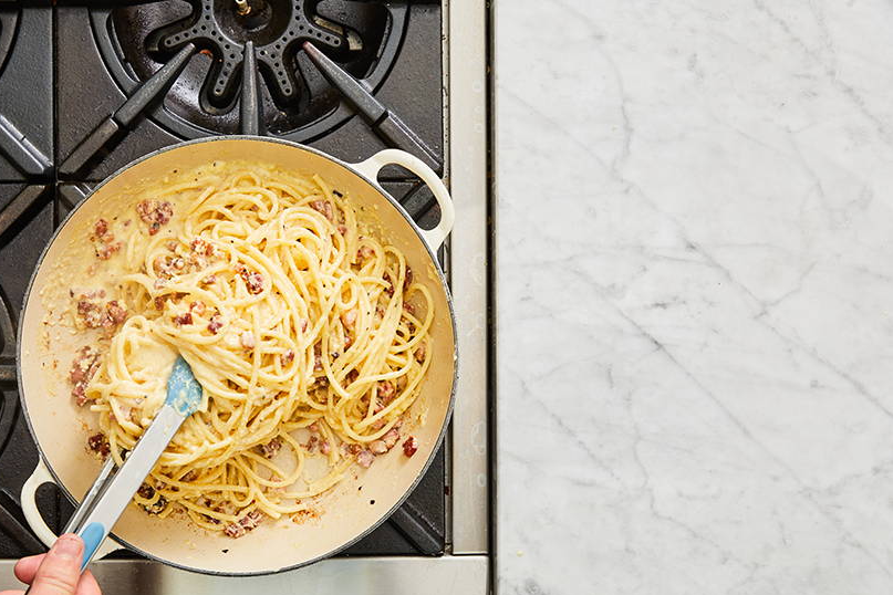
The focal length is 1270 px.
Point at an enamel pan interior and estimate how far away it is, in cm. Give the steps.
Location: (273, 535)
Edge pixels: (41, 260), (406, 492)
Apparent size = √((406 − 41)² + (492 − 260)²) = 432 px
Physical size ≈ 30.7 cm
Distance = focal length × physical size / apparent size = 1270 × 30.7 / 432 = 90.3 cm
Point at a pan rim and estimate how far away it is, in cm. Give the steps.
Location: (437, 272)
Edge pixels: (32, 275), (447, 425)
Apparent size = √((447 − 32)² + (425 − 275)²) = 441 px
Physical size ≈ 29.8 cm
Distance = focal length × physical size / apparent size = 1270 × 29.8 / 441 = 85.8 cm
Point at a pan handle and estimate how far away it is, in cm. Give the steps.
Location: (423, 175)
Edge pixels: (380, 152), (452, 226)
Apparent size = √((452 − 380)² + (226 − 152)²) = 103 px
Physical size ≈ 7.2 cm
Distance = focal length × physical size / apparent size = 1270 × 7.2 / 103 = 88.8 cm
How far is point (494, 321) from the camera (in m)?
0.95
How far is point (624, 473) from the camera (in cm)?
95.2
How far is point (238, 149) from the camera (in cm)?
90.4
